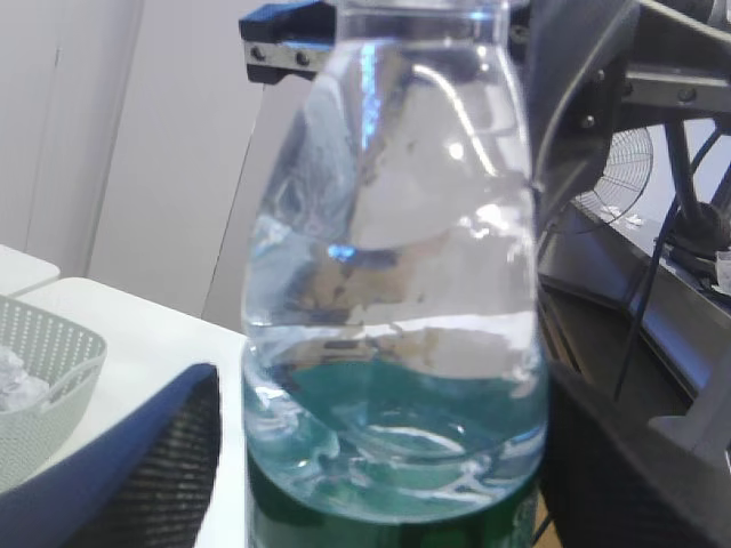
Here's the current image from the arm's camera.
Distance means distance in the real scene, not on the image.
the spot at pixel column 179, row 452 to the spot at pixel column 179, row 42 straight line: 6.1 ft.
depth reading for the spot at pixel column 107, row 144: 6.1 ft.
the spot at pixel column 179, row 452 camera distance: 0.3 ft.
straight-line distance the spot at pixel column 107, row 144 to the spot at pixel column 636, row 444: 6.6 ft.
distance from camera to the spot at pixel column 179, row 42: 5.7 ft.
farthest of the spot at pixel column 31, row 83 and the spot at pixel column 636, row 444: The spot at pixel column 31, row 83.
